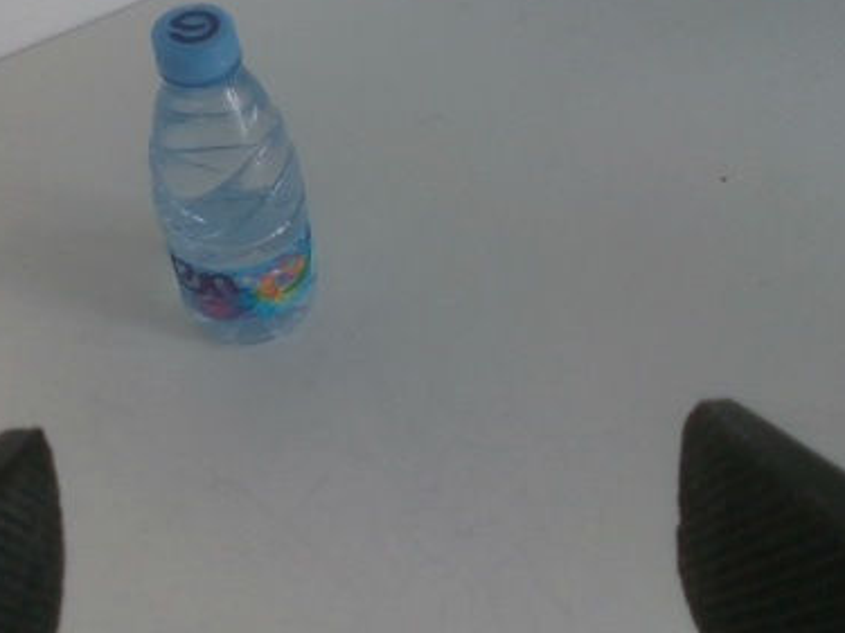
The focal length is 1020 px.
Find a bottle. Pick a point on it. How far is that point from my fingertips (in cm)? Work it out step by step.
Where the fingertips would meet: pixel (380, 493), depth ~ 11.9 cm
Bottle: pixel (228, 194), depth ~ 42.3 cm
Forward = object depth - fingertip depth = 42.3 - 11.9 = 30.4 cm
Right of the fingertips ~ -5.3 cm
Down from the fingertips ~ -4.5 cm
Straight-line distance = sqrt(forward**2 + right**2 + down**2) = sqrt(30.4**2 + (-5.3)**2 + (-4.5)**2) = 31.2 cm
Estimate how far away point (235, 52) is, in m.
0.398
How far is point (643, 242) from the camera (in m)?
0.507
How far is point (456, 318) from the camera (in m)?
0.488
